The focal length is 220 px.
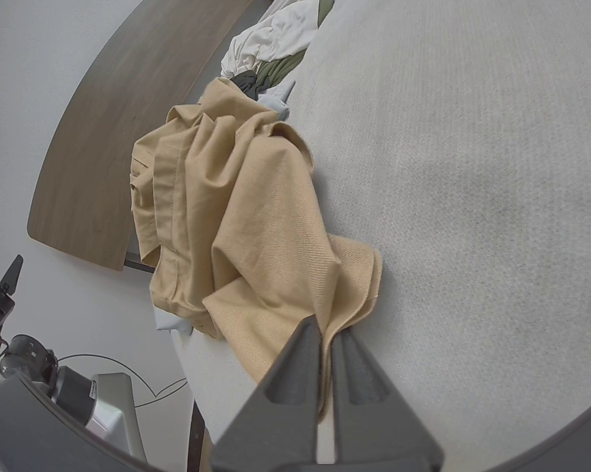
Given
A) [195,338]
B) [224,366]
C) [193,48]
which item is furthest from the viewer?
[193,48]

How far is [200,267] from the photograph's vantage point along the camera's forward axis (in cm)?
14.7

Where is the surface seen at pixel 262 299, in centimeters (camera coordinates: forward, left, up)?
(12.0, 1.8, -3.4)

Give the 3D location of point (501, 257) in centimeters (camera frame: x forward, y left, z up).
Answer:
(6.2, -7.5, -1.1)

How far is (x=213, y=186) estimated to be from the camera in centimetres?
12.7

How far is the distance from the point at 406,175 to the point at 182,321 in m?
0.309

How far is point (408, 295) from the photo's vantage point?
0.089 meters

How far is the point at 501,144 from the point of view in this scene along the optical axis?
0.065 metres

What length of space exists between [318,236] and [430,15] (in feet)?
0.603

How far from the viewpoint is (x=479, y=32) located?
2.68 inches

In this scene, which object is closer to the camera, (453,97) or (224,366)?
(453,97)

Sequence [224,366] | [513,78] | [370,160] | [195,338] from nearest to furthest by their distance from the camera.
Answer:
[513,78] < [370,160] < [224,366] < [195,338]

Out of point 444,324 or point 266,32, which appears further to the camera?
point 266,32

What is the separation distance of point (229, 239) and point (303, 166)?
0.182 ft

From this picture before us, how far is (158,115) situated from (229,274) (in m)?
0.811

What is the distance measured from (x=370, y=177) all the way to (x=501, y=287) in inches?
3.42

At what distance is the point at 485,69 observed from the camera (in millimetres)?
68

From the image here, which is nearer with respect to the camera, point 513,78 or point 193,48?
point 513,78

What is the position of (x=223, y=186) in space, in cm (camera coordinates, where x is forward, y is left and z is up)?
(12.7, 4.3, 2.8)

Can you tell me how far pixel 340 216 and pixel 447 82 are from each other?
0.333ft

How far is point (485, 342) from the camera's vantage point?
2.38 inches

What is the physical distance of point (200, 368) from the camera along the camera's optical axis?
247mm

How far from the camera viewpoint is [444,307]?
0.250ft
